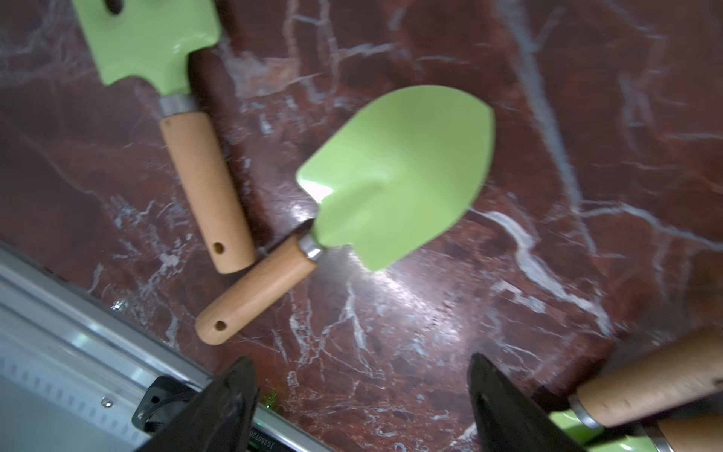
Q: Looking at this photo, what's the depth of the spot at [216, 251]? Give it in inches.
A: 5.5 inches.
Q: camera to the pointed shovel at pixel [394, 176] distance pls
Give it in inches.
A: I'd estimate 5.4 inches.
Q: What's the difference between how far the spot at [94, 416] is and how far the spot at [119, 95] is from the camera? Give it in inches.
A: My estimate is 3.9 inches.
